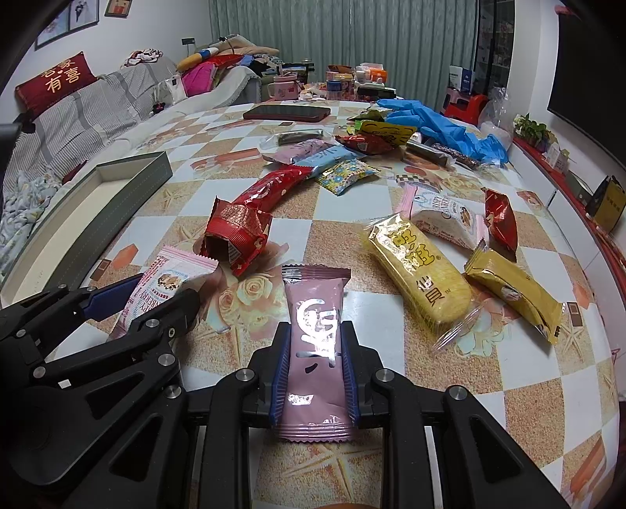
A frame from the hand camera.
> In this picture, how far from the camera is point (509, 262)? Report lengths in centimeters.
Approximately 13.3 cm.
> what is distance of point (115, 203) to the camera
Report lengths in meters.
0.175 m from the camera.
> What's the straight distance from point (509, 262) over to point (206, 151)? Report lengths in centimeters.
approx 37.5 cm
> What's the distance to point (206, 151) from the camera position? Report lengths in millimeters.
Somewhere near 293 mm.
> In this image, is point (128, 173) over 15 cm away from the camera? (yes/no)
yes
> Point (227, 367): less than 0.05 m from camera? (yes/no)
no
